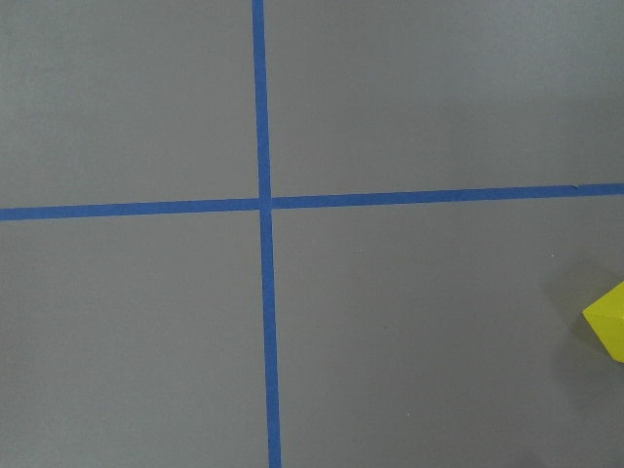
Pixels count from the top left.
**Give me the range from the camera to point column 448, row 131.**
39.0 centimeters

**Given 20 centimeters, is point column 581, row 368 nearer the camera than that?**
no

**I want to know how far point column 56, row 181 is from the camera.**
37.9 centimeters

**How far does point column 617, row 345 lie from the point of view of this shot?**
35.8 centimeters

**Point column 565, row 78 — depth?**
39.7 centimeters

